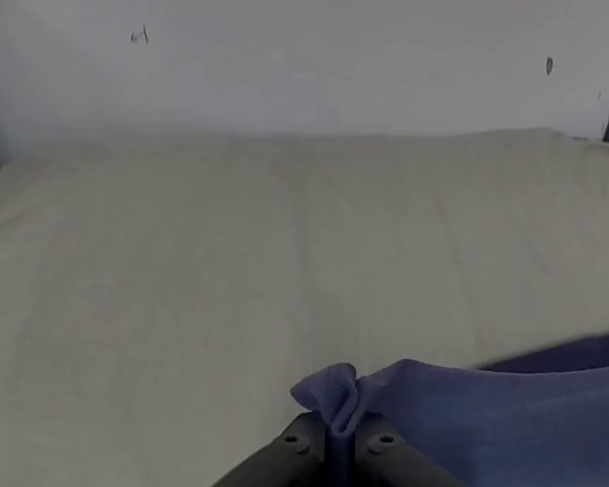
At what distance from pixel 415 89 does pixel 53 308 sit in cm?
83.4

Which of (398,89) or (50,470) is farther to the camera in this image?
(398,89)

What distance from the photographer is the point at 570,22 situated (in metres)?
0.705

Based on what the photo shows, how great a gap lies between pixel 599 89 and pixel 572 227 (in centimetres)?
57.0

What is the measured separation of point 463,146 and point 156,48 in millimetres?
740

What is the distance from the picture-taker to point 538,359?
1.160 ft

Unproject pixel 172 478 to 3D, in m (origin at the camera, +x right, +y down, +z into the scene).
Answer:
(-0.117, 0.201, 0.294)

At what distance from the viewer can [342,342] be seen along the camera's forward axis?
15.87 inches

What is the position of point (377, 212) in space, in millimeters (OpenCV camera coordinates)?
(109, -47, 596)

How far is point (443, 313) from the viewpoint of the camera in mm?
423

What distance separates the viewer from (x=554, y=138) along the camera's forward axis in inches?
32.26

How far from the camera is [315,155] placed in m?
0.787

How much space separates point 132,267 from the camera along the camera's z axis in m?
0.522

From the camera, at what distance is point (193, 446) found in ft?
1.046

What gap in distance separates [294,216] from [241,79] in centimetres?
45.7

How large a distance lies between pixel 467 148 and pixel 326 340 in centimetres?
58.5

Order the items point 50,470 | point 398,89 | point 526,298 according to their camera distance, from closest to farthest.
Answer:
point 50,470, point 526,298, point 398,89

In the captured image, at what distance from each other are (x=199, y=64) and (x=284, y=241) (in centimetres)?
56.1

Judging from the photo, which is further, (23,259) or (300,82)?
(300,82)

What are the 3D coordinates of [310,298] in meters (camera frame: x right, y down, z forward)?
(0.007, 0.063, 0.458)

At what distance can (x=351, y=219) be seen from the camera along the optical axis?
0.585 meters

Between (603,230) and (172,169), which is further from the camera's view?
(172,169)

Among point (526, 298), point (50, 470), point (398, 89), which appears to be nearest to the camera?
point (50, 470)
